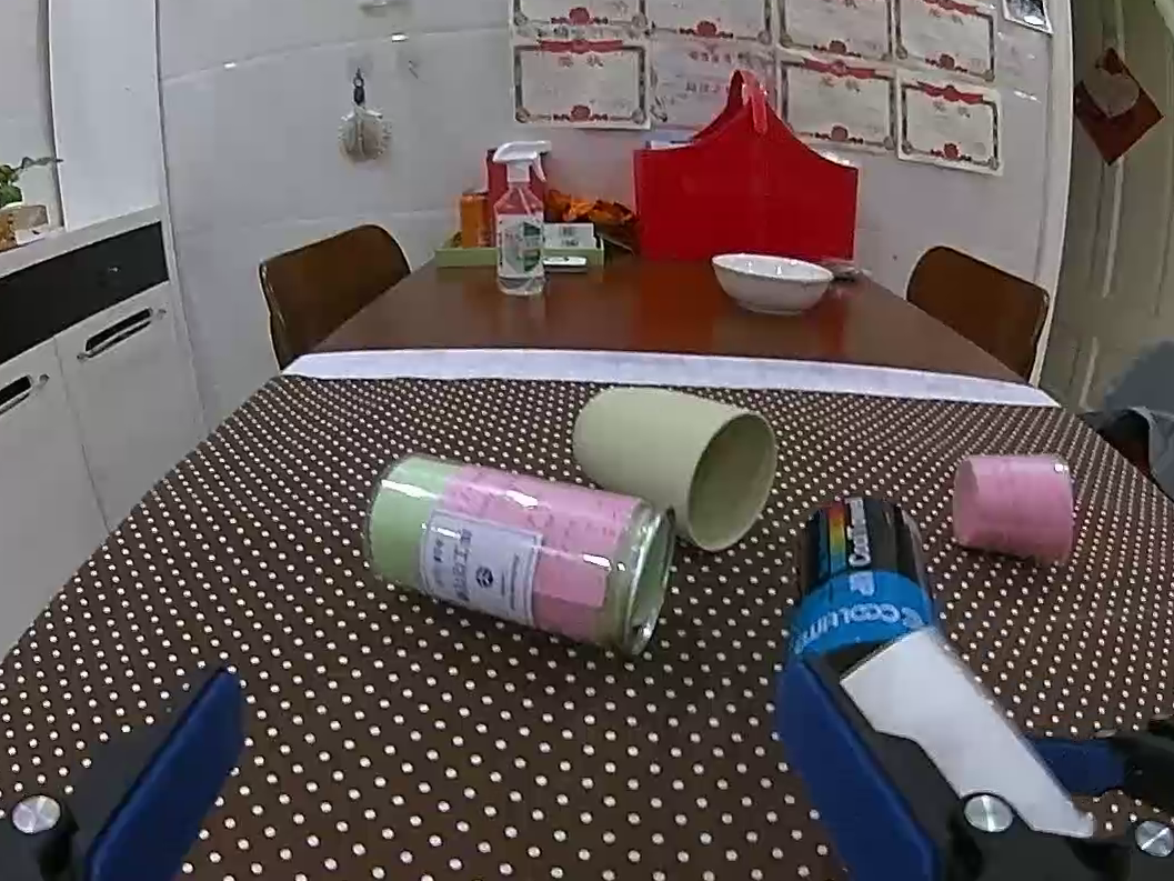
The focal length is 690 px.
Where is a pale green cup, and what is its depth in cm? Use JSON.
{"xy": [675, 449], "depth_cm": 34.7}
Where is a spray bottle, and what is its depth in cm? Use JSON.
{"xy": [520, 221], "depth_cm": 89.2}
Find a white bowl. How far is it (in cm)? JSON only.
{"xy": [772, 280], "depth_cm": 79.7}
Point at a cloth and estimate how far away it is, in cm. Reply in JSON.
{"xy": [448, 793], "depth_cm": 23.7}
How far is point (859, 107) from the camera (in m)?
1.142
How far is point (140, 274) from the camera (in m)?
1.361
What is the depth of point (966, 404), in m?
0.553
